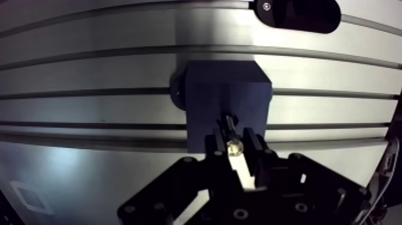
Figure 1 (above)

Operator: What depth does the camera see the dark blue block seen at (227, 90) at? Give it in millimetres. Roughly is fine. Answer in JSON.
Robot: {"value_mm": 192}
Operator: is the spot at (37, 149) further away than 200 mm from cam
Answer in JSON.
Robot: {"value": true}
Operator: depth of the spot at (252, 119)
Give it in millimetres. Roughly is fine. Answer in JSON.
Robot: {"value_mm": 202}
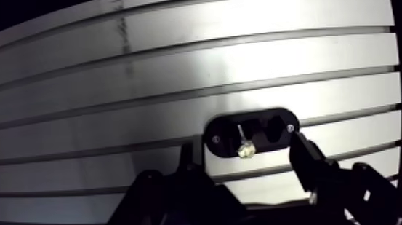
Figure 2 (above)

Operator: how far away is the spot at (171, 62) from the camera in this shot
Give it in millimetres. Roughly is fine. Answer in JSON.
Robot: {"value_mm": 291}
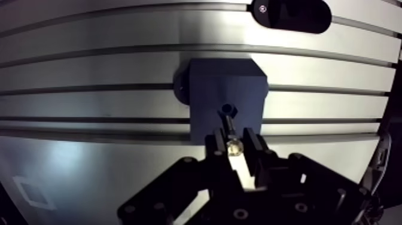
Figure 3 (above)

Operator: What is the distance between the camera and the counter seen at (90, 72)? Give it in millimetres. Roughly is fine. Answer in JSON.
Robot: {"value_mm": 283}
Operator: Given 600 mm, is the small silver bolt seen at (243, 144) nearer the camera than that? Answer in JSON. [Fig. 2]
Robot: {"value": true}
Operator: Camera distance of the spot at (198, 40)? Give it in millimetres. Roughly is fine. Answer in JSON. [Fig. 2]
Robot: {"value_mm": 287}
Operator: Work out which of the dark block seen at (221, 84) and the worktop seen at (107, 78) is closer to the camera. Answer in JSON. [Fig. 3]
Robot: {"value": "dark block"}
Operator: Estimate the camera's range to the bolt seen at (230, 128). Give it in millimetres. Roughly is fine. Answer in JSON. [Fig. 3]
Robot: {"value_mm": 187}
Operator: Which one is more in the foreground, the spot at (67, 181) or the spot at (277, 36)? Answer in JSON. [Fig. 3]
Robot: {"value": "spot at (277, 36)"}
